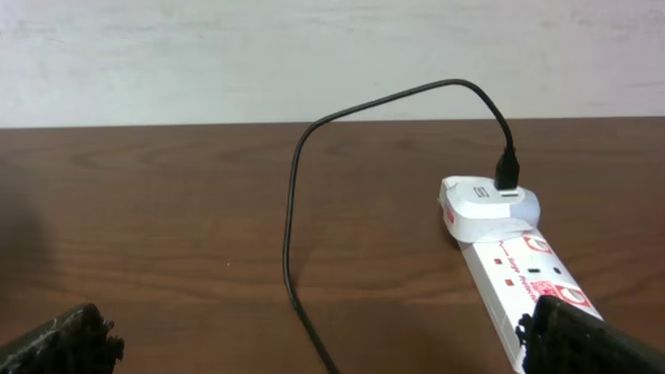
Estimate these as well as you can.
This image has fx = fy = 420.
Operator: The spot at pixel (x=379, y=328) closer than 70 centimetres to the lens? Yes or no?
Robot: yes
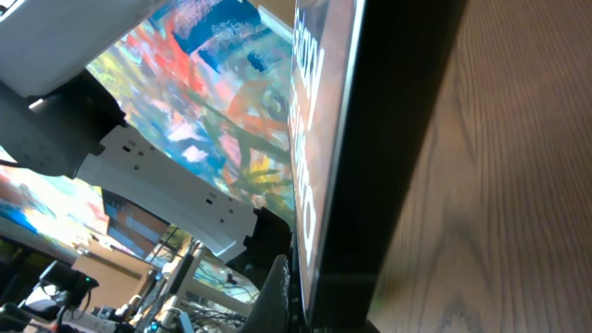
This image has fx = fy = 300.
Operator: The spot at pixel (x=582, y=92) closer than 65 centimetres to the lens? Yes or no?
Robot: yes
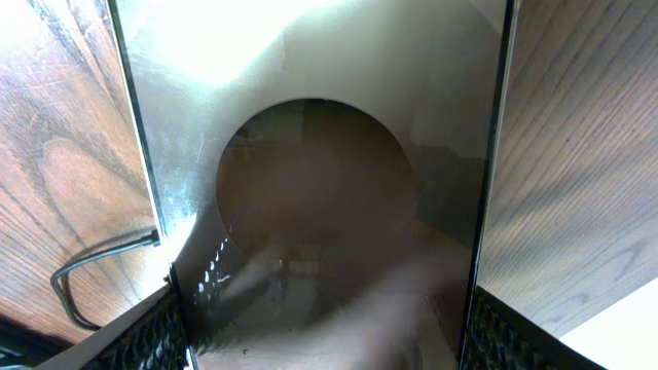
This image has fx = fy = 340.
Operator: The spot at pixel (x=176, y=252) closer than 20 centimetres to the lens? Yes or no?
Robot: yes
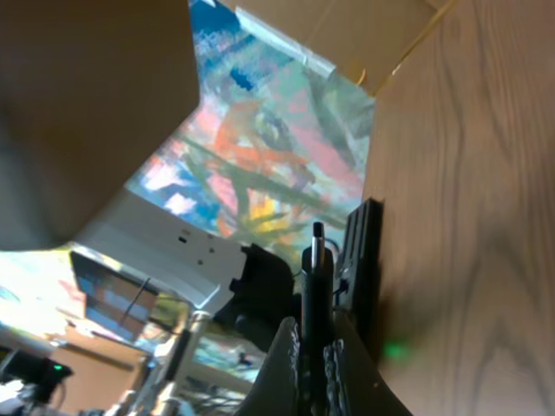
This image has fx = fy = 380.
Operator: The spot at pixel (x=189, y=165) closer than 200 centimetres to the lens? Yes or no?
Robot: yes
